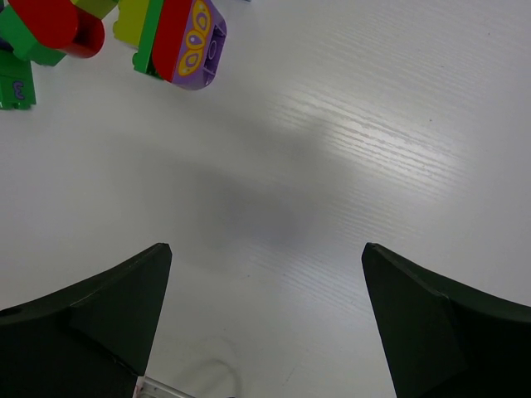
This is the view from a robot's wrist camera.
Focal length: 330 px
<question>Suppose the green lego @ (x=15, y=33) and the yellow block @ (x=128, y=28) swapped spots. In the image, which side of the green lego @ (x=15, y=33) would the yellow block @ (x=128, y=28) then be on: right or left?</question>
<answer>left</answer>
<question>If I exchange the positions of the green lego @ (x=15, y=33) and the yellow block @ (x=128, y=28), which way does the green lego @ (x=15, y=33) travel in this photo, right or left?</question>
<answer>right</answer>
